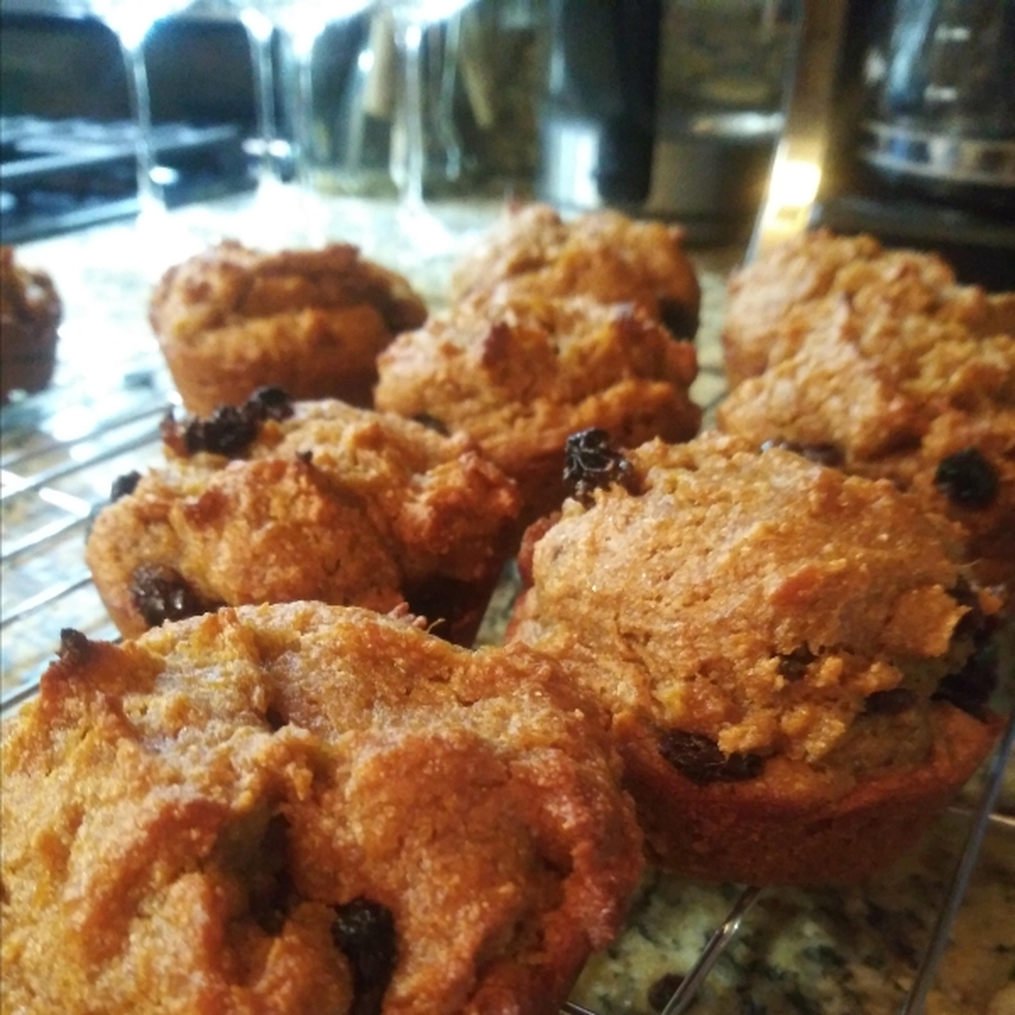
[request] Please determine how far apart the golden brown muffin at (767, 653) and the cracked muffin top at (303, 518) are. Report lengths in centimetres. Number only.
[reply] 7.9
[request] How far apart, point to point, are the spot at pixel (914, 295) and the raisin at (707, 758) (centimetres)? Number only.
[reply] 14.0
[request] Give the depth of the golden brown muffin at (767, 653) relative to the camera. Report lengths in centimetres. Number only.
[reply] 22.9
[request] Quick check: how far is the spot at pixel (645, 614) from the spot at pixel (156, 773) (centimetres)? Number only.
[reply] 7.8
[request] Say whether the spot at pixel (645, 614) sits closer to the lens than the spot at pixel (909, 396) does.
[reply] Yes
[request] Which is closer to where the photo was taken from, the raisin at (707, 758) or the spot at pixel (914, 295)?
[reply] raisin at (707, 758)
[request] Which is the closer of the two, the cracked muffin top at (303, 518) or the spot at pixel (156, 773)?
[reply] spot at pixel (156, 773)
